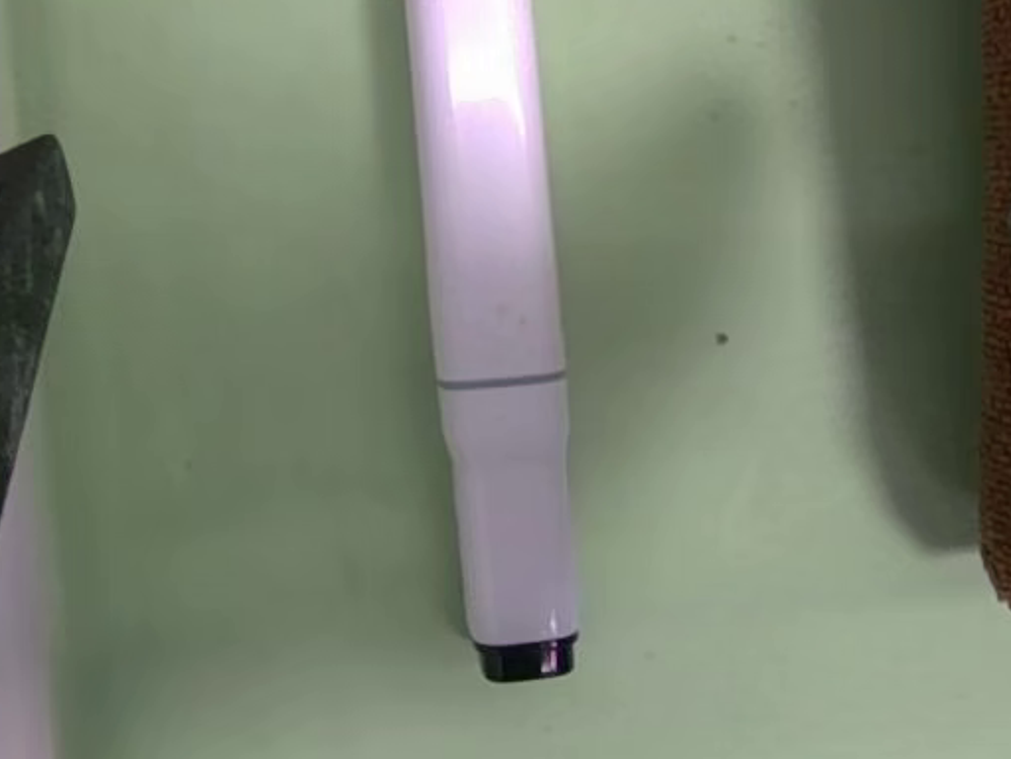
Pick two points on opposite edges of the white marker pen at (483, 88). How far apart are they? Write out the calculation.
Actual span ≈ 1.5 cm
Edges: (413, 95), (537, 83)
Span in pixels = sqrt((537 - 413)^2 + (95 - 83)^2) = 125 px
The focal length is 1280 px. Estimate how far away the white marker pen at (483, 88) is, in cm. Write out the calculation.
Distance from the camera = focal length * actual span / span in pixels = 1280 * 1.5 / 125 = 15.4 cm
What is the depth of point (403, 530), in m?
0.17
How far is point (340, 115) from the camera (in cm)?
16.6
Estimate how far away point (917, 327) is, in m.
0.17
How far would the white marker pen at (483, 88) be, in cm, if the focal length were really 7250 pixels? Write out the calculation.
Distance from the camera = focal length * actual span / span in pixels = 7250 * 1.5 / 125 = 87.0 cm
